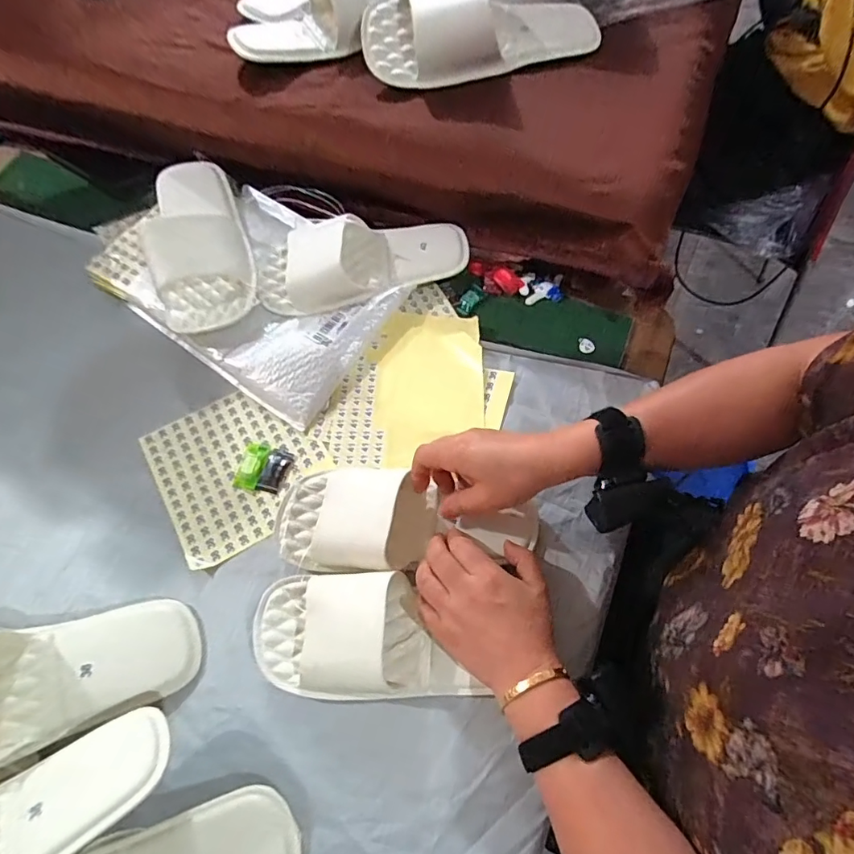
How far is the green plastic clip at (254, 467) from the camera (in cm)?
49.1
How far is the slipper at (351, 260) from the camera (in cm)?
54.7
